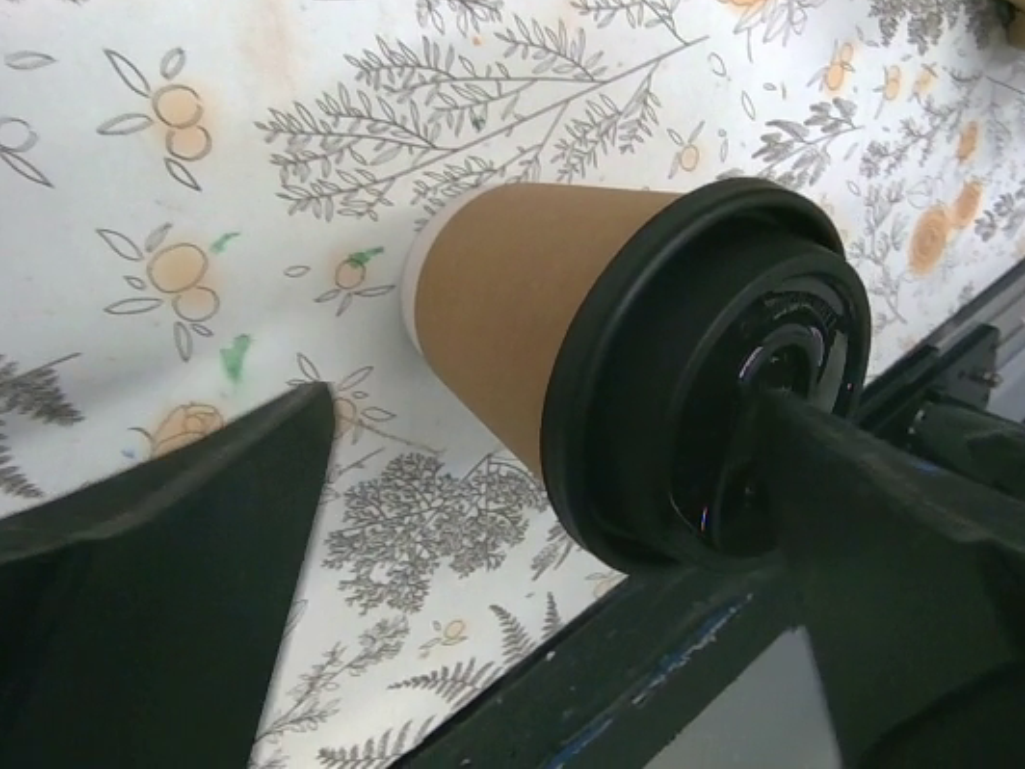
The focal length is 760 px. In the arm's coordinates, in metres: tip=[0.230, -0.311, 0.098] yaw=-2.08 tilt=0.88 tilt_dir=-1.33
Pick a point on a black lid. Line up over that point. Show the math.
Black lid: at (731, 297)
Where the gripper would land: (544, 404)
Offset right in the image ~ 0.019 m
Offset up in the image ~ 0.025 m
Image right, in the arm's axes = (cos(yaw), sin(yaw)) = (cos(-2.08), sin(-2.08)) = (-0.487, -0.873)
Image up, in the arm's axes = (-sin(yaw), cos(yaw)) = (0.873, -0.487)
Move = offset right * image right + offset up * image up = 0.019 * (-0.487, -0.873) + 0.025 * (0.873, -0.487) = (0.013, -0.029) m
Goal = tip + move = (0.230, -0.311) + (0.013, -0.029) = (0.243, -0.340) m
Length of the move = sqrt(0.013**2 + (-0.029)**2) = 0.032 m
Lined up already (within 0.02 m)? 0.032 >= 0.02, so no
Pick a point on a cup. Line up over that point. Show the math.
Cup: at (607, 324)
Where the gripper would land: (544, 404)
Offset right in the image ~ 0.002 m
Offset up in the image ~ 0.021 m
Image right, in the arm's axes = (cos(yaw), sin(yaw)) = (cos(-2.08), sin(-2.08)) = (-0.487, -0.873)
Image up, in the arm's axes = (-sin(yaw), cos(yaw)) = (0.873, -0.487)
Move = offset right * image right + offset up * image up = 0.002 * (-0.487, -0.873) + 0.021 * (0.873, -0.487) = (0.017, -0.012) m
Goal = tip + move = (0.230, -0.311) + (0.017, -0.012) = (0.247, -0.323) m
Length of the move = sqrt(0.017**2 + (-0.012)**2) = 0.021 m
Lined up already (within 0.02 m)? 0.021 >= 0.02, so no
